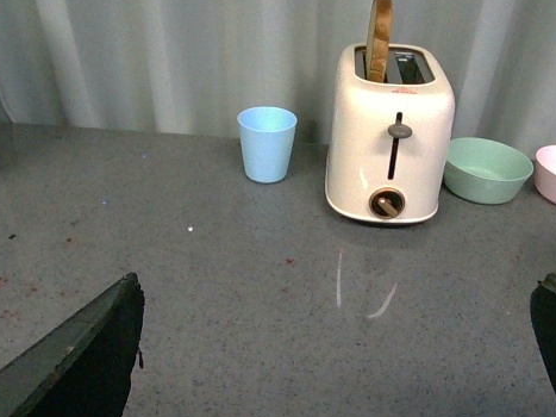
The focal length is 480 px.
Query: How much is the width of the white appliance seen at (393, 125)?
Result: About 0.12 meters.
